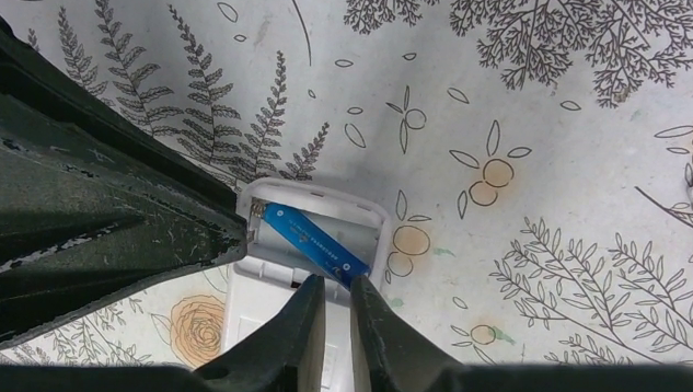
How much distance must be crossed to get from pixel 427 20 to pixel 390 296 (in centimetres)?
9.4

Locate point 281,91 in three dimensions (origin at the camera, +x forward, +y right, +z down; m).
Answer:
(0.165, -0.022, -0.036)

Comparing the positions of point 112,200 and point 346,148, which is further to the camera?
point 346,148

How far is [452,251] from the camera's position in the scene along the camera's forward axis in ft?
0.535

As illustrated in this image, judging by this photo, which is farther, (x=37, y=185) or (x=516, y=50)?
(x=516, y=50)

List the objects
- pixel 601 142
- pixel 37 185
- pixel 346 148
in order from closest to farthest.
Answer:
pixel 37 185, pixel 601 142, pixel 346 148

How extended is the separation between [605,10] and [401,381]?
123mm

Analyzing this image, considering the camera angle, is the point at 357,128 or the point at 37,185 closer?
the point at 37,185

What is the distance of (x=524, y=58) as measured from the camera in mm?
143

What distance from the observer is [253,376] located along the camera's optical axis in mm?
72

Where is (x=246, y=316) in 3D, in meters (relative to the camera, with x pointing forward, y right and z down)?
(0.170, -0.036, 0.044)

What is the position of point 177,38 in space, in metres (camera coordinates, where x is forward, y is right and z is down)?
(0.169, -0.060, -0.055)

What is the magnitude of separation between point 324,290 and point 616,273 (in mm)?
95

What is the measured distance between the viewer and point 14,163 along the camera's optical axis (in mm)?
109

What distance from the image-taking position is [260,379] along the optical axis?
70mm

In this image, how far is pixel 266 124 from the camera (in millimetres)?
169

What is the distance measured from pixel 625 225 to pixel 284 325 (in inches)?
4.42

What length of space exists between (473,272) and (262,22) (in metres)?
0.110

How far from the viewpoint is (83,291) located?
0.132 meters

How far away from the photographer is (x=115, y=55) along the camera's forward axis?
0.177 m

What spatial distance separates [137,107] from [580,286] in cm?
17.1

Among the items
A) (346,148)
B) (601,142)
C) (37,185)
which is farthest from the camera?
(346,148)

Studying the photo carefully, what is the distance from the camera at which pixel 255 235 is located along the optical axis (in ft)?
0.545
